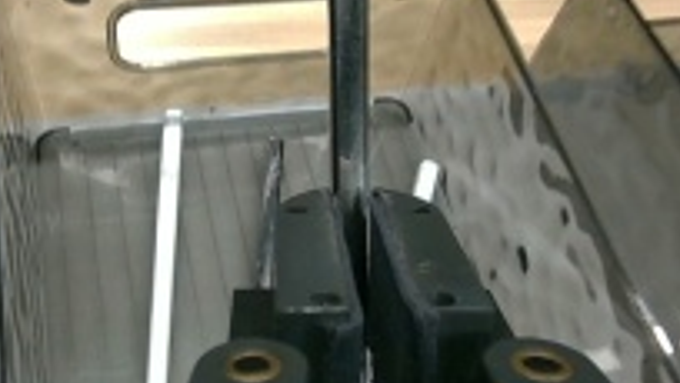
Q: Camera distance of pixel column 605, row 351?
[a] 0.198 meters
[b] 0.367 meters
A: a
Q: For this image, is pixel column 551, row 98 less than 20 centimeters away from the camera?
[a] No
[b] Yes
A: a
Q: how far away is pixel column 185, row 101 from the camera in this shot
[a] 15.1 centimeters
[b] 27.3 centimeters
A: b
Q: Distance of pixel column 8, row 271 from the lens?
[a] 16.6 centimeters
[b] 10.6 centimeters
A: a
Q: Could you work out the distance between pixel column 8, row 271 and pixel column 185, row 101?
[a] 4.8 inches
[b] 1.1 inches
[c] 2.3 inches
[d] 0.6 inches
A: a
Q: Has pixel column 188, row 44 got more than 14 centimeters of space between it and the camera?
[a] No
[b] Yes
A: b
